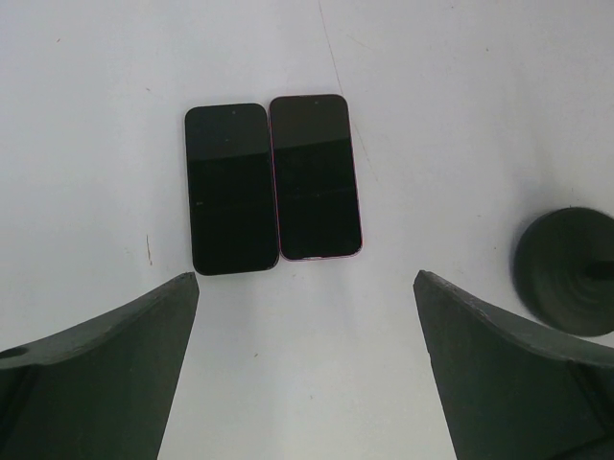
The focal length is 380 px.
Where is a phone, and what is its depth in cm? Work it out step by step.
Pixel: (318, 215)
Opposite edges: (308, 95), (322, 257)
Size in pixels = √((322 - 308)² + (257 - 95)²) = 163 px
Actual size ≈ 15.1 cm
Distance = focal length · actual size / size in pixels = 380 · 15.1 / 163 = 35.2 cm
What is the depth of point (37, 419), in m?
0.064
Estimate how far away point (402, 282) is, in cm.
32.8
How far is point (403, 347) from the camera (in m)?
0.318
